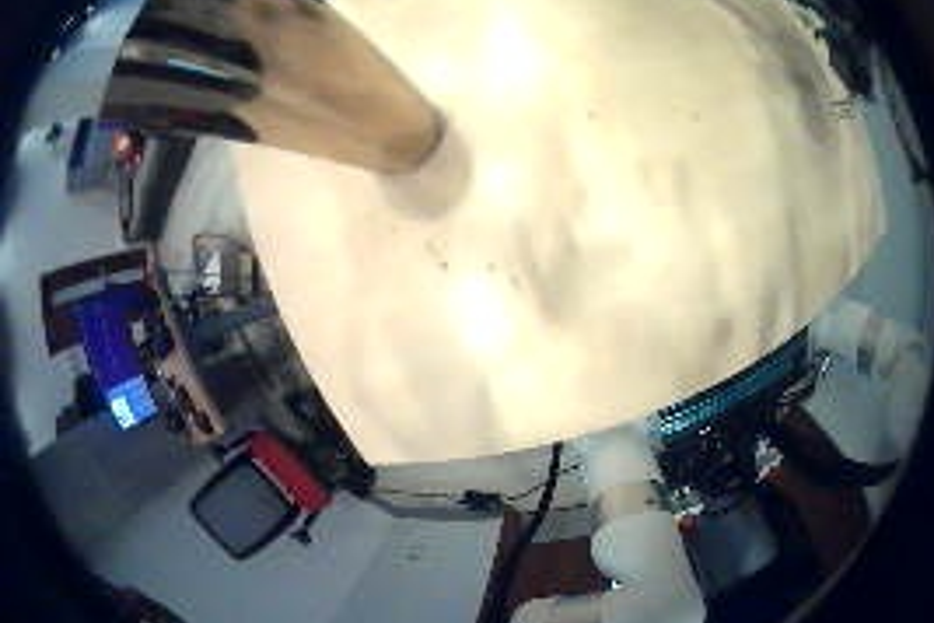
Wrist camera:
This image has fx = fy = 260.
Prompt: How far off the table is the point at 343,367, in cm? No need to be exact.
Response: 0 cm

